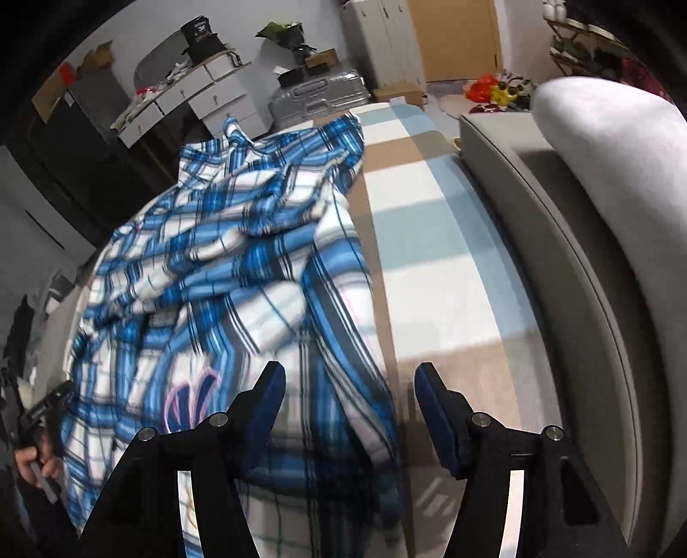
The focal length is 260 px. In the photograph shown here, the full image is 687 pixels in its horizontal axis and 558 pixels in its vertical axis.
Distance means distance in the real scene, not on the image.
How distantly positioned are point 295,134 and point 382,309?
27.4cm

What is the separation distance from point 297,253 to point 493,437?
0.156m

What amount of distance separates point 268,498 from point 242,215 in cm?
21.6

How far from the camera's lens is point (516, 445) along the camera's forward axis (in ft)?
0.197

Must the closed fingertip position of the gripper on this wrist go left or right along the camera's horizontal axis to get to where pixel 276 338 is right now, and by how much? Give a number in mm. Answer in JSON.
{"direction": "left", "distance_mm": 47}

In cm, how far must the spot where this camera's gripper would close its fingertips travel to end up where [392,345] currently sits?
2.8

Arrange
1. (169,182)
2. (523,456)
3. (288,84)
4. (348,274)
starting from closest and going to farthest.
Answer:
(523,456)
(348,274)
(288,84)
(169,182)

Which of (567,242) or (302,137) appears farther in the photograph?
(302,137)

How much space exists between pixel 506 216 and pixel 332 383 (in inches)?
6.25

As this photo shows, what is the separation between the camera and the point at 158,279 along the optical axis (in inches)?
8.17

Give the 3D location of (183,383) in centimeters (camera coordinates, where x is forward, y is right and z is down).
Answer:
(15.5, -12.1, 6.4)

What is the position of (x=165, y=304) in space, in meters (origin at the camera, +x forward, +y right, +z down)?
(0.201, -0.172, 0.008)

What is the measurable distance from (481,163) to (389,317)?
5.70 inches

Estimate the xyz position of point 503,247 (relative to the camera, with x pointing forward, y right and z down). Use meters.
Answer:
(0.156, 0.104, -0.032)

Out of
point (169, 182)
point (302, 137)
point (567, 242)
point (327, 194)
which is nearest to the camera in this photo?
point (567, 242)

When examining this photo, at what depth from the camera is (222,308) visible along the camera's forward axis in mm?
177

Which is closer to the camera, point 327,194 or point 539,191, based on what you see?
point 539,191

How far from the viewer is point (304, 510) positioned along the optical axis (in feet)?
0.345

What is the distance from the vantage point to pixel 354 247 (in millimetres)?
165

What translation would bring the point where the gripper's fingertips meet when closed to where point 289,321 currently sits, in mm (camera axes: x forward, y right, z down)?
(29, -39, -21)

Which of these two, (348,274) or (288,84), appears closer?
(348,274)

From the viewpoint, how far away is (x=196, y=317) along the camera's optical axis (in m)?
0.183

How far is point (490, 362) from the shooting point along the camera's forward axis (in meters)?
0.125

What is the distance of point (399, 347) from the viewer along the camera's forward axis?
0.466 feet

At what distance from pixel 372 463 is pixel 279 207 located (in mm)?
195

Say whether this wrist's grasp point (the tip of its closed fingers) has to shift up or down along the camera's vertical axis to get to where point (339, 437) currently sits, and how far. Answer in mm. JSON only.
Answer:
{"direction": "down", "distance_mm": 36}

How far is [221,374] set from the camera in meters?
0.148
